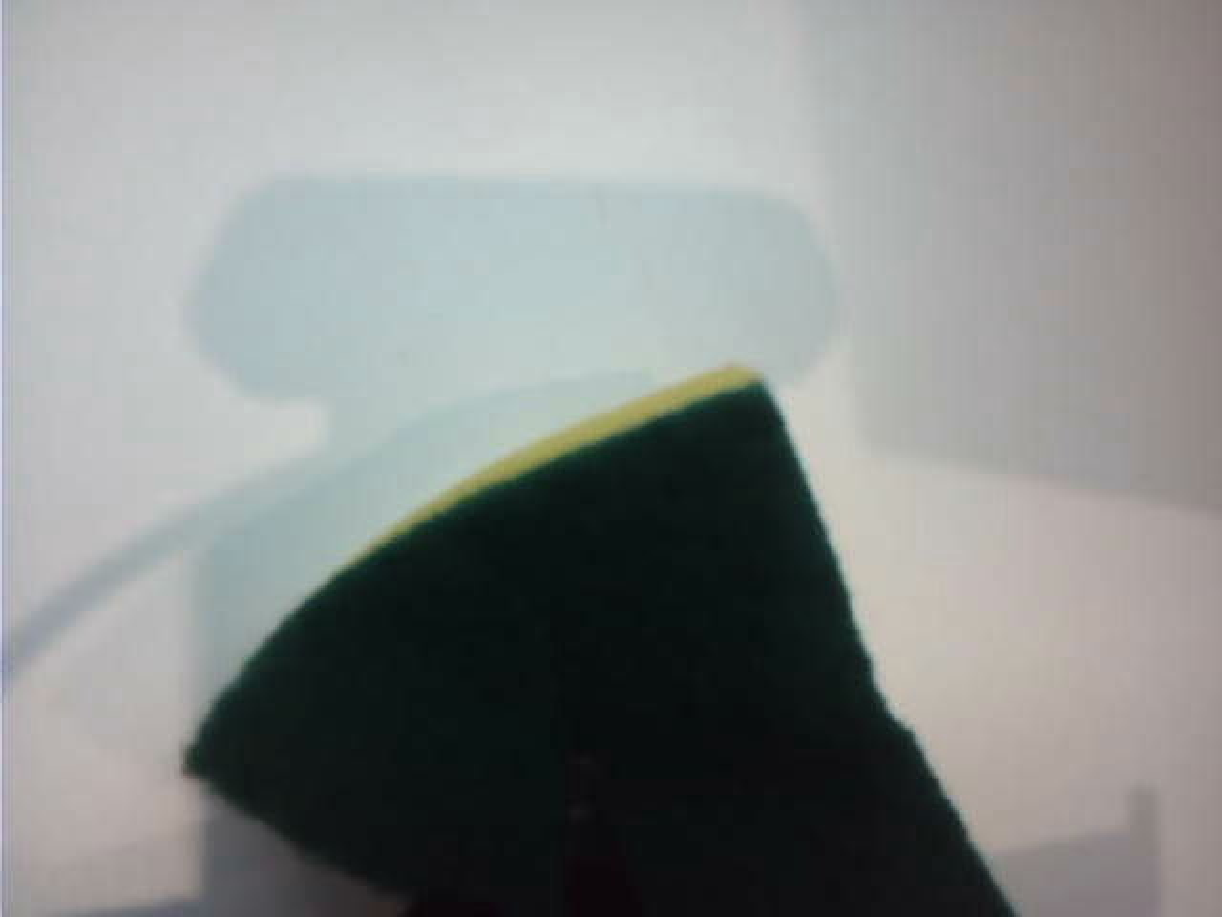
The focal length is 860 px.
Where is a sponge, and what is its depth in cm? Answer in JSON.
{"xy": [592, 667], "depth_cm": 8.9}
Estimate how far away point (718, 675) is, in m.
0.095
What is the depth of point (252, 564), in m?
0.100
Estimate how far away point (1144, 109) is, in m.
0.141
